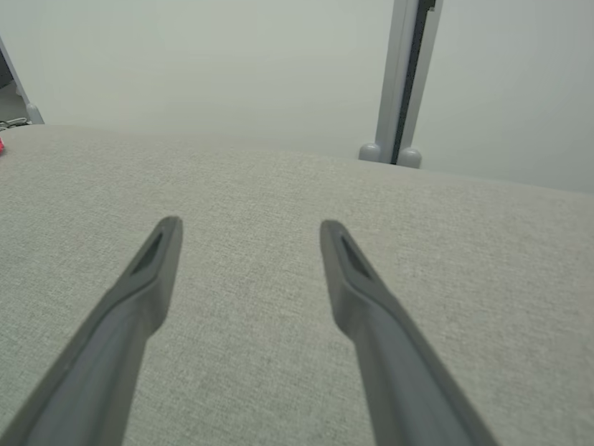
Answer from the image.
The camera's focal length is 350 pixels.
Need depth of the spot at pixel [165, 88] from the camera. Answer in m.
That's 0.742 meters.

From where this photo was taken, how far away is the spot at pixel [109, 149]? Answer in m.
The camera is 0.433 meters from the spot at pixel [109, 149].

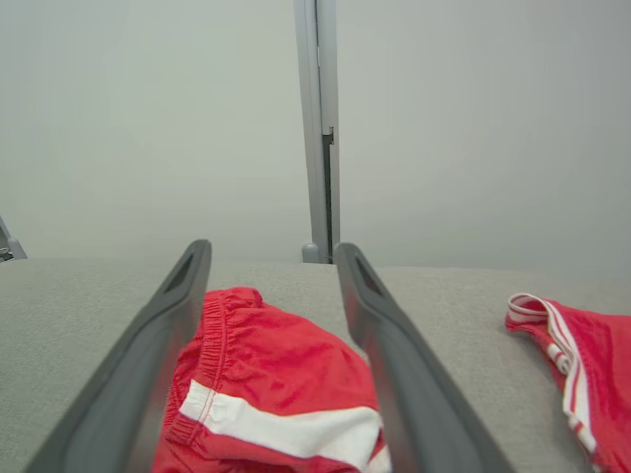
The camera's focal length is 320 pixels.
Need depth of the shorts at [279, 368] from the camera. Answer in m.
That's 0.229 meters.

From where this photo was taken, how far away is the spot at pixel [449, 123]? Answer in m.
The camera is 0.593 meters from the spot at pixel [449, 123].

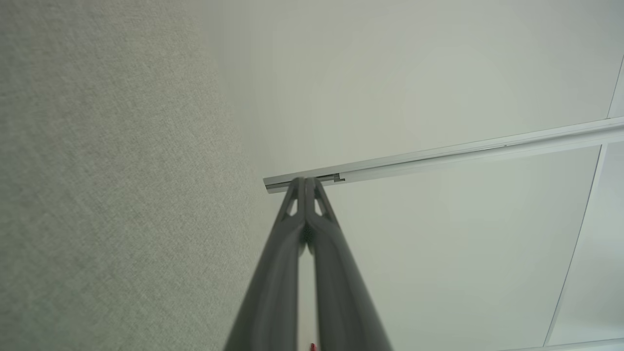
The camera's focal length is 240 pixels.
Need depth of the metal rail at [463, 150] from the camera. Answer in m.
That's 0.693 meters.

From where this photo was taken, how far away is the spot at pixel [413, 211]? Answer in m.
The camera is 0.789 meters from the spot at pixel [413, 211].

